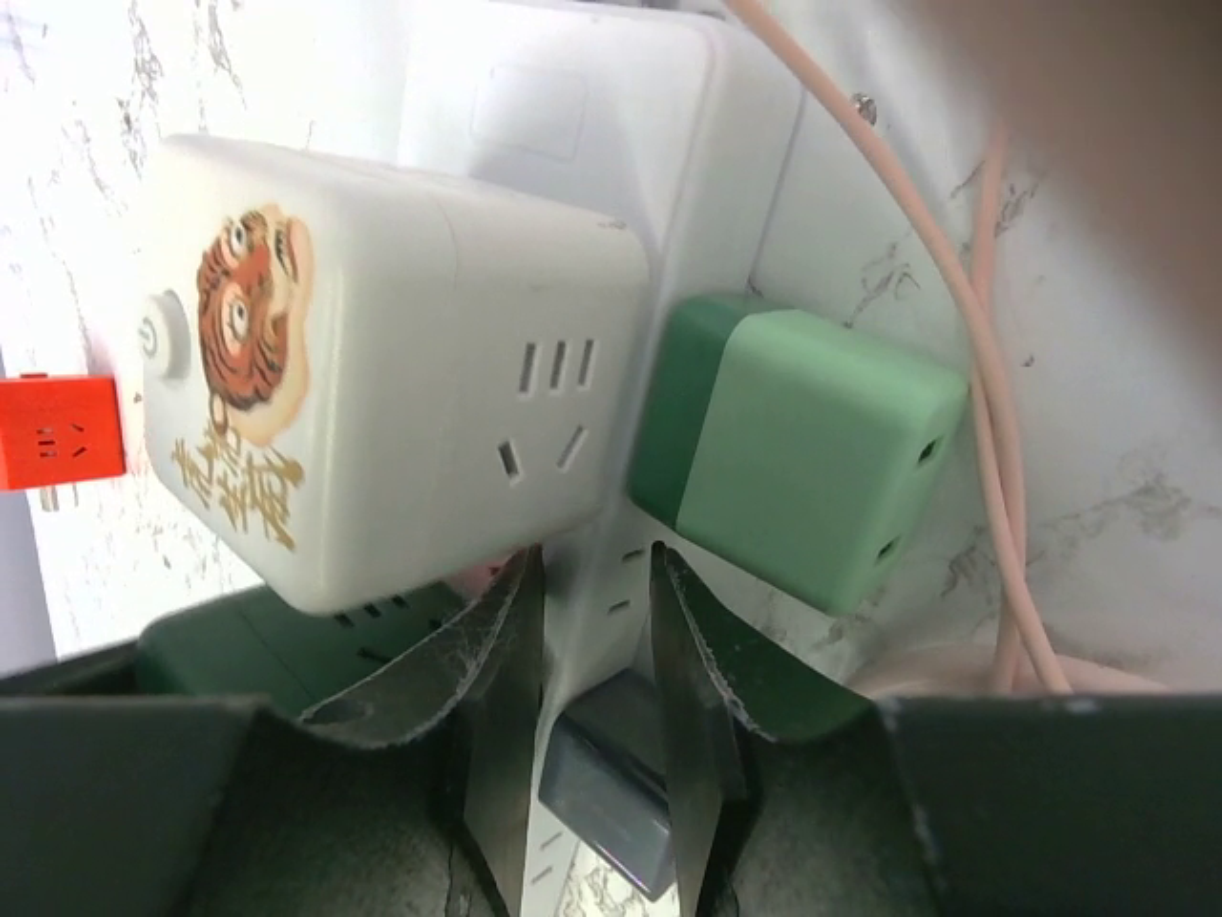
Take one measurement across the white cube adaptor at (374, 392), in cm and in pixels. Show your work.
True size ≈ 7.3 cm
Endpoints: (143, 354), (612, 433)
Apparent size = √((612 − 143)² + (433 − 354)²) = 476 px
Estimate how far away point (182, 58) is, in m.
0.31
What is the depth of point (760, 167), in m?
0.13
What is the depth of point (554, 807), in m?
0.16
